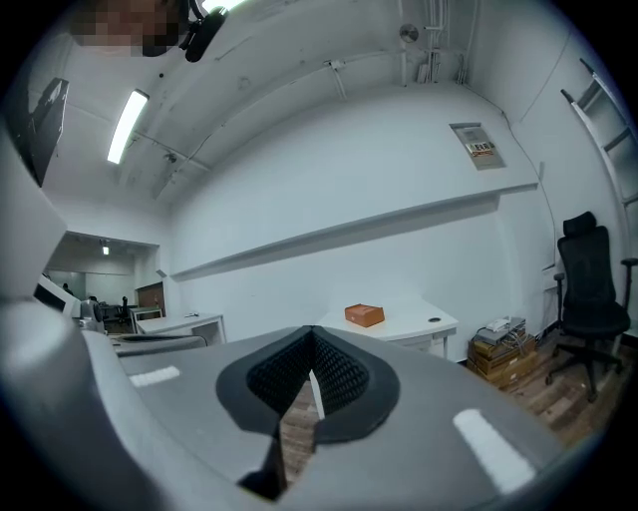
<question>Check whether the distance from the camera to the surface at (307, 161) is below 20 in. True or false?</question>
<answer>false</answer>
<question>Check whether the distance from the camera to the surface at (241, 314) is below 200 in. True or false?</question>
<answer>true</answer>
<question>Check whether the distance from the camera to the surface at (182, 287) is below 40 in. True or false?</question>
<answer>false</answer>
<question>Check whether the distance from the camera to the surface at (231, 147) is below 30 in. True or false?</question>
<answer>false</answer>
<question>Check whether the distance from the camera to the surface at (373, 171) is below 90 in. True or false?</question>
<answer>true</answer>
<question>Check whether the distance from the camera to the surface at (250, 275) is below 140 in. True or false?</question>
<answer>true</answer>
